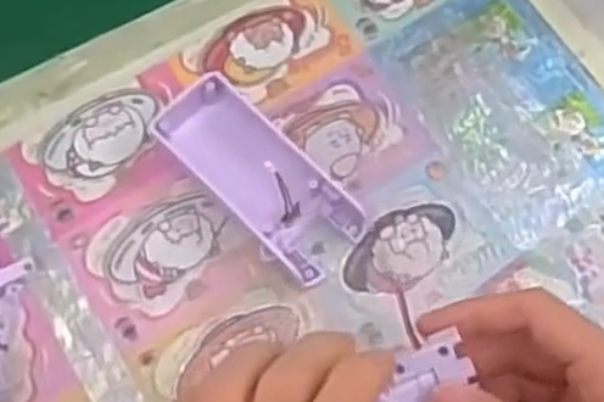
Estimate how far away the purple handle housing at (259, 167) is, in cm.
43.0
